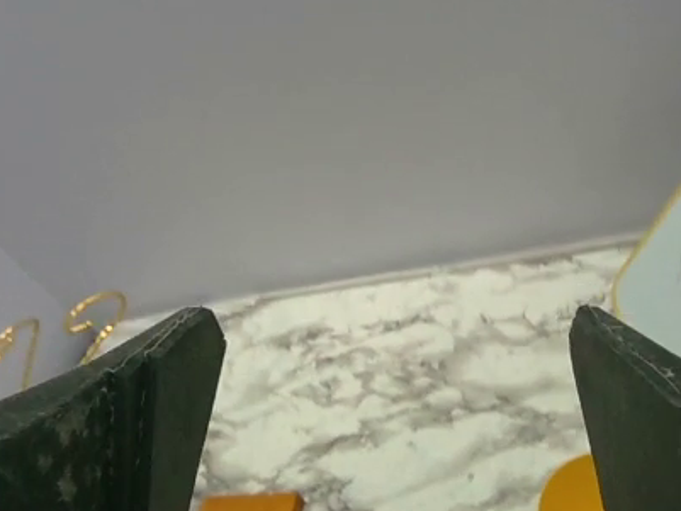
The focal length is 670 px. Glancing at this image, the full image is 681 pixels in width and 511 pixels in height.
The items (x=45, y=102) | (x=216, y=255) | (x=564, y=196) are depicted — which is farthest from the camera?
(x=216, y=255)

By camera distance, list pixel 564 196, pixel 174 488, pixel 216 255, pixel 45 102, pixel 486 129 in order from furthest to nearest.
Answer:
pixel 216 255
pixel 45 102
pixel 564 196
pixel 486 129
pixel 174 488

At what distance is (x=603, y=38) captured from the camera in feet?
2.024

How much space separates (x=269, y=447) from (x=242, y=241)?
11.31 inches

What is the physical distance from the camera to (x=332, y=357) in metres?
0.863

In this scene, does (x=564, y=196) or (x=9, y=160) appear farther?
(x=9, y=160)

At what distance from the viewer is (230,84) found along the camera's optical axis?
0.746 metres

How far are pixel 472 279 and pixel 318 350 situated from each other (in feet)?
0.728

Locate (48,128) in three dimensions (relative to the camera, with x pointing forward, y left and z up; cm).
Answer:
(85.1, 35.5, 15.7)

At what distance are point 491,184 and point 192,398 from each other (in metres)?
0.688

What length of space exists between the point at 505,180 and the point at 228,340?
0.459 metres

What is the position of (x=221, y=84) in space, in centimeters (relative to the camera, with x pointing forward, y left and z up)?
(74.8, 13.0, 19.0)

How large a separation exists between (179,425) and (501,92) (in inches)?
24.55

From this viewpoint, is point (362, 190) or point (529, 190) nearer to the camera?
point (529, 190)

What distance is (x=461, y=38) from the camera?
2.125 ft

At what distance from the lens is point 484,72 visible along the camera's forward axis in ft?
2.199

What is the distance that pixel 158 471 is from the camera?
0.119 m

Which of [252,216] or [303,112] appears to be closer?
[303,112]

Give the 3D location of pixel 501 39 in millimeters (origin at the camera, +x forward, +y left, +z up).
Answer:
(640, -160, 214)

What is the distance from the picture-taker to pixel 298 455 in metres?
0.779

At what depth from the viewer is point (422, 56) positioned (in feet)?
2.202

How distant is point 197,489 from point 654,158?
65.2 cm

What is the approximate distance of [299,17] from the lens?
2.185ft
